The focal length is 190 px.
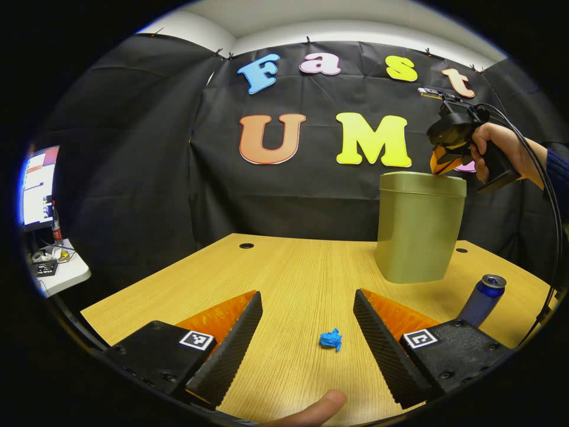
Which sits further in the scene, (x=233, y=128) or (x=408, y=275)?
(x=233, y=128)

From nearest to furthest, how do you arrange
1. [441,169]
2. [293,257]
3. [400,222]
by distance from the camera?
[441,169]
[400,222]
[293,257]

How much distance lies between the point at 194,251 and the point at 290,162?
0.69 metres

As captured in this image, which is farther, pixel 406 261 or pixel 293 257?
pixel 293 257

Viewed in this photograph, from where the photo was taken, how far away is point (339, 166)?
745 millimetres

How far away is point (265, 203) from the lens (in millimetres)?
801

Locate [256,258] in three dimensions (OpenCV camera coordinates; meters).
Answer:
(-0.087, 0.151, 0.550)

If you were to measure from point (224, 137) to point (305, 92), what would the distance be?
466 millimetres

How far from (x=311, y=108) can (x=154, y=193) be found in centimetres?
82.0

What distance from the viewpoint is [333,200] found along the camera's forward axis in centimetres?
75.4

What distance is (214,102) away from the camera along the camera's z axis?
82.1 centimetres

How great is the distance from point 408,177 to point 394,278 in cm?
26.2

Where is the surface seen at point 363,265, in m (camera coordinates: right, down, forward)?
(0.215, 0.165, 0.471)

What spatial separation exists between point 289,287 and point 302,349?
18.5 cm

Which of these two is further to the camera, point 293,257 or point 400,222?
point 293,257

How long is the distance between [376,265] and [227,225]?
657 mm

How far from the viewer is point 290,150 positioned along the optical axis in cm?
77.6

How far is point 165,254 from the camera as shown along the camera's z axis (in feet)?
2.42

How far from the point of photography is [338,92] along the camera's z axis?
0.73 m

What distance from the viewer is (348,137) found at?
73.3 cm

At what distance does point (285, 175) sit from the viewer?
781mm

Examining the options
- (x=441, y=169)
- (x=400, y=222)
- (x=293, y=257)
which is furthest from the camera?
(x=293, y=257)

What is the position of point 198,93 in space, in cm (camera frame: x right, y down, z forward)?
(-51.5, -76.1, 78.2)
